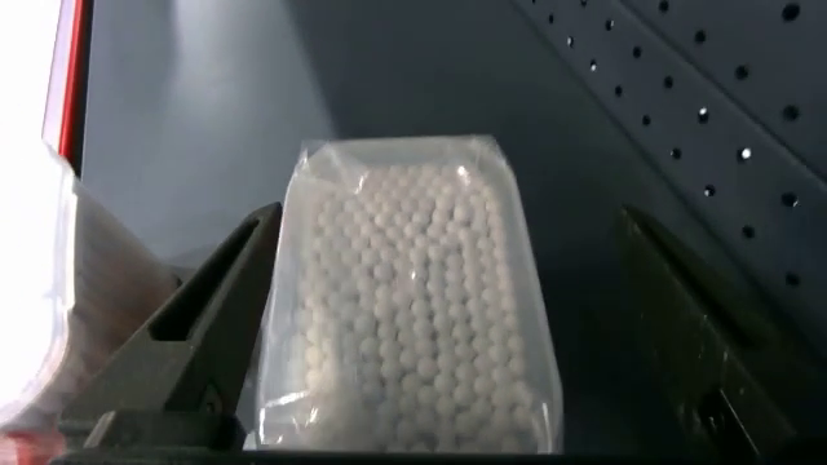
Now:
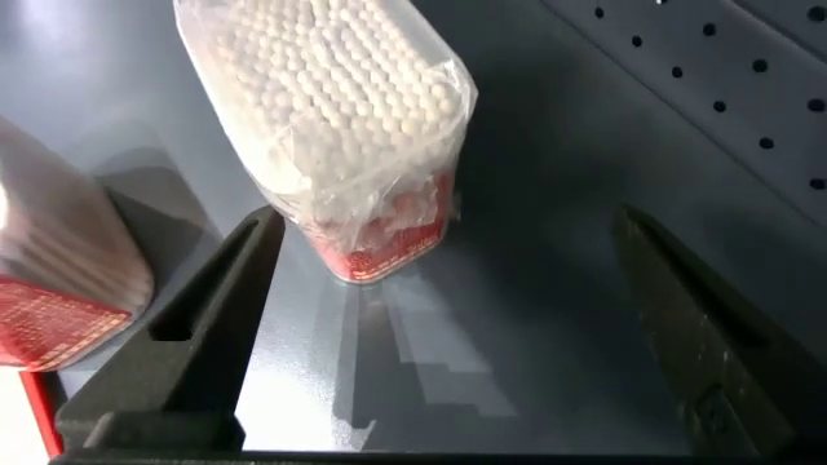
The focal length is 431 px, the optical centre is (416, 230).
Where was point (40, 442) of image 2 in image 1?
out of view
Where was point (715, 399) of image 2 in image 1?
on the gripper
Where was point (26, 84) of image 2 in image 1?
[147, 151]
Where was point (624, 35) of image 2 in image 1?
[781, 267]
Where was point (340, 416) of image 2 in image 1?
out of view
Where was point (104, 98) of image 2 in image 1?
[208, 183]
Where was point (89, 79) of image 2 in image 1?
[202, 160]
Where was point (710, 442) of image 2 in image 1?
on the gripper
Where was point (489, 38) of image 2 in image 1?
[613, 221]
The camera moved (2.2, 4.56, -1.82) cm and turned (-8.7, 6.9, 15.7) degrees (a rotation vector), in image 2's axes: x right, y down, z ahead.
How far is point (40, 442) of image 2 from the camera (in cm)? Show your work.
In image 1: out of view, so can't triangulate
Depth ≈ 15.5 cm
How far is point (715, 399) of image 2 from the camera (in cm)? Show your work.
In image 1: it moves with the camera, so can't triangulate
Depth ≈ 7.9 cm
